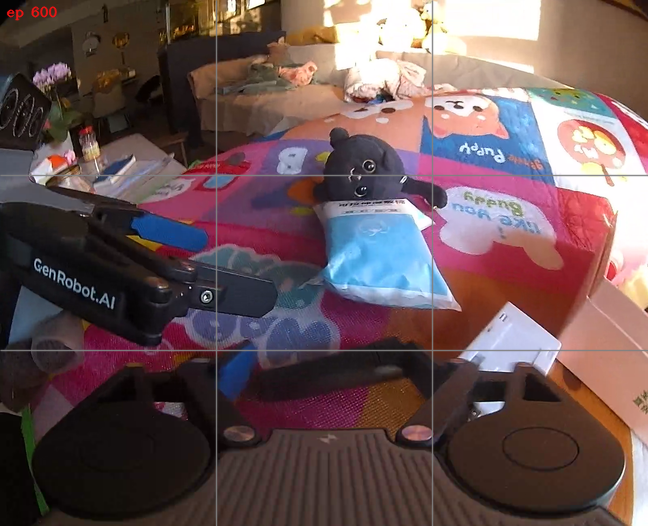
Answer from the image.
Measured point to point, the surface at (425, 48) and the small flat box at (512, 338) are 141.9 centimeters apart.
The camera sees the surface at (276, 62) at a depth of 162.6 centimeters.
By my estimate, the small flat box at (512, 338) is 14.8 centimeters from the camera.
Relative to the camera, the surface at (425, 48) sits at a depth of 103.6 centimeters.
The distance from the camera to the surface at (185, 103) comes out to 178.3 centimeters.
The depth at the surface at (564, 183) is 29.8 centimeters.
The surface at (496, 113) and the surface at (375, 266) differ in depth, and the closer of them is the surface at (375, 266).
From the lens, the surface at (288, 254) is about 23.1 centimeters away.
